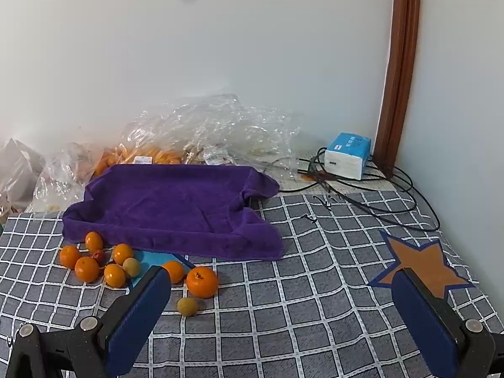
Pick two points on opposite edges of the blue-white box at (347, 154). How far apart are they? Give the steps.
Real span ~ 9.4 cm
Endpoints: (326, 149), (367, 160)
Apparent span = sqrt((367 - 326)**2 + (160 - 149)**2) = 42 px
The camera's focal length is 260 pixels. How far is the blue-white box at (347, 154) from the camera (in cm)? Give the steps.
Depth = focal length * real span / apparent span = 260 * 9.4 / 42 = 58.2 cm
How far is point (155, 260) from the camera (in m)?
0.345
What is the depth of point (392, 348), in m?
0.238
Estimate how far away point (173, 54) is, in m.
0.517
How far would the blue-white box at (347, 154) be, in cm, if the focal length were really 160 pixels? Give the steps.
Depth = focal length * real span / apparent span = 160 * 9.4 / 42 = 35.8 cm
